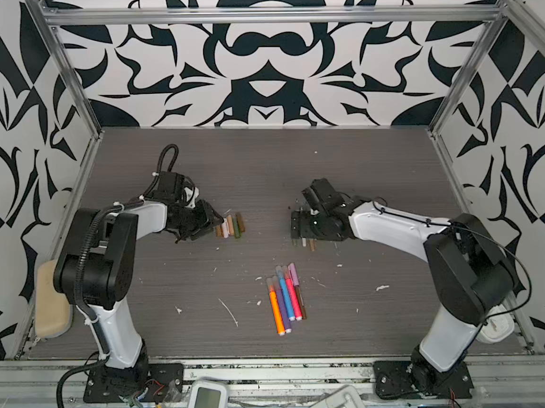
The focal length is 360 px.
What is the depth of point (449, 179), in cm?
114.1
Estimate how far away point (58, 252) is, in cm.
51.5
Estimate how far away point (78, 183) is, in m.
1.154
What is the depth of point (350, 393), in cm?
72.6
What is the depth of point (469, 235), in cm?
53.0
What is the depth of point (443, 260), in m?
0.483
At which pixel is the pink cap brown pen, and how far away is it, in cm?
(295, 276), 89.3 cm
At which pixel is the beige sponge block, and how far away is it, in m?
(50, 322), 0.801 m
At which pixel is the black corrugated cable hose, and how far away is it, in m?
(101, 356), 0.619 m
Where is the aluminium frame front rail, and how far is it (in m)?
(247, 382), 0.763 m
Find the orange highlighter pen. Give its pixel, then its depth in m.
(276, 314), 0.836 m
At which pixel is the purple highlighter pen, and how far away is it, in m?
(280, 302), 0.851 m
